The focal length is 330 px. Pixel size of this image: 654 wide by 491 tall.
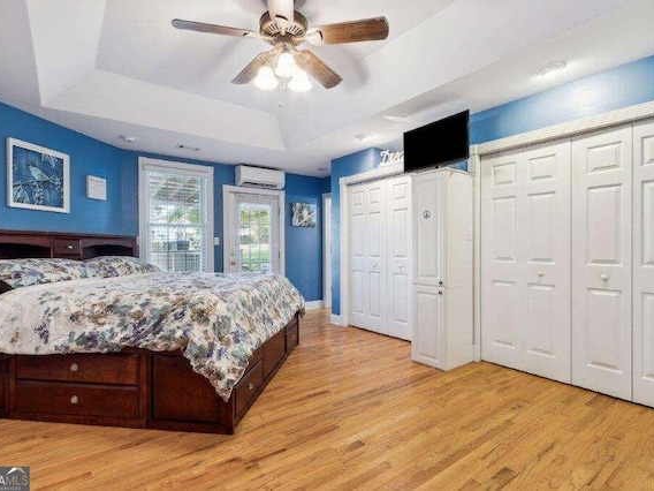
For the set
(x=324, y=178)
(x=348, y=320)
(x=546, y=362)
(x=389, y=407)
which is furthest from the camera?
(x=324, y=178)

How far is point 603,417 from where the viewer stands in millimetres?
2243

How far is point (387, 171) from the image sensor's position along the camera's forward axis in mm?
4205

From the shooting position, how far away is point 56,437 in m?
2.00

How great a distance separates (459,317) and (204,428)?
7.82 feet

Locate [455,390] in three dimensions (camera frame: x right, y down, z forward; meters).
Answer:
(1.02, 1.15, 2.68)

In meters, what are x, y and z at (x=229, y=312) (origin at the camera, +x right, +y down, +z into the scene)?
(-0.62, 0.43, 2.11)

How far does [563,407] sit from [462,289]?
118cm

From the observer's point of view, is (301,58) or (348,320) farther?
(348,320)

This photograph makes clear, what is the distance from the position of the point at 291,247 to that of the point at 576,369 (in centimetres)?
425

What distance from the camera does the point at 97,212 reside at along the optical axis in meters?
3.98

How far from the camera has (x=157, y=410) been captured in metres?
2.11

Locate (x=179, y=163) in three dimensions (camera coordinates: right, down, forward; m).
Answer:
(-2.10, -1.17, 4.73)

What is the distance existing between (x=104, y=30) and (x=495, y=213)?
3.70m

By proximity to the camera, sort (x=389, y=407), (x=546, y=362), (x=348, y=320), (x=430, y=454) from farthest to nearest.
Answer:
(x=348, y=320) → (x=546, y=362) → (x=389, y=407) → (x=430, y=454)

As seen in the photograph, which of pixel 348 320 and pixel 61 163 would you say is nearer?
pixel 61 163

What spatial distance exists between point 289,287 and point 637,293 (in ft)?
9.55

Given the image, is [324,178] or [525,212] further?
[324,178]

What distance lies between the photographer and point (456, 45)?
2.52 metres

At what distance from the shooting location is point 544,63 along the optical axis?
2426mm

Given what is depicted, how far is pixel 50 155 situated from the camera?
11.1 feet

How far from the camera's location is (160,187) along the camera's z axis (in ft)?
15.2

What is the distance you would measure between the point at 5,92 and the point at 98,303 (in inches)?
85.3
